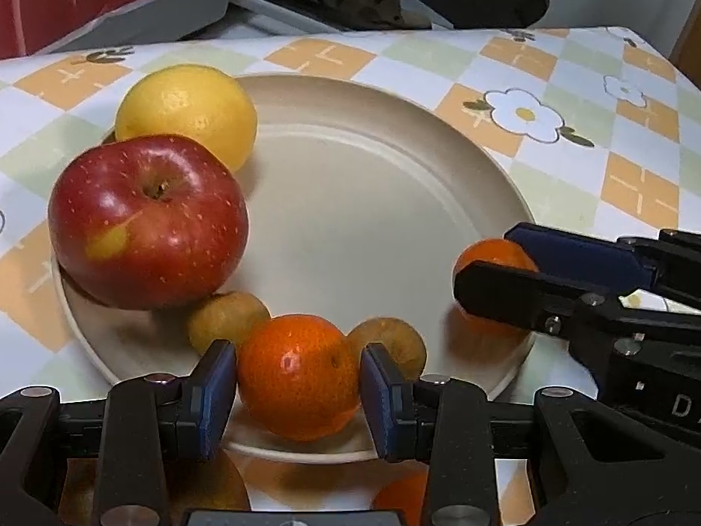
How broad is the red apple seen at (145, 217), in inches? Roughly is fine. 3 inches.
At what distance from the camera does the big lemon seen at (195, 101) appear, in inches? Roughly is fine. 9 inches.
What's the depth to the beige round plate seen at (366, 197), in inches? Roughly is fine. 10 inches.
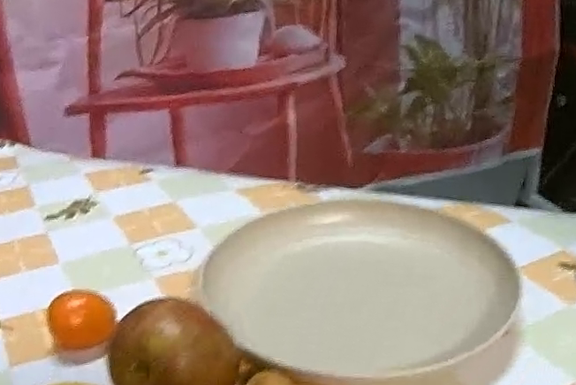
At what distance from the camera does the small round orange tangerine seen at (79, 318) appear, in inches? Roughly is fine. 15 inches.
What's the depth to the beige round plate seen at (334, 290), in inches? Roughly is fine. 17 inches.
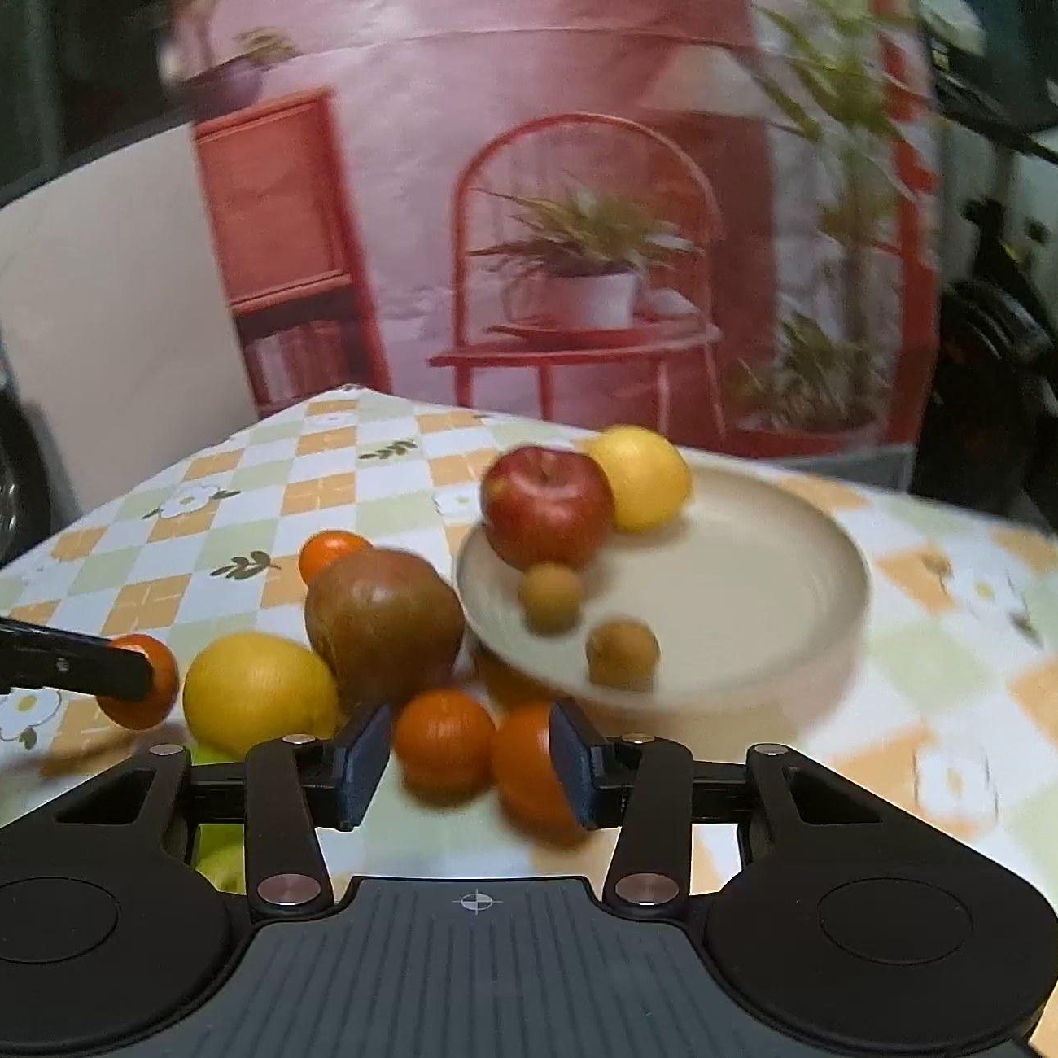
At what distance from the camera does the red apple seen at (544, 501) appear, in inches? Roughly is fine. 11 inches.
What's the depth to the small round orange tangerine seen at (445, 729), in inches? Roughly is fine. 8 inches.
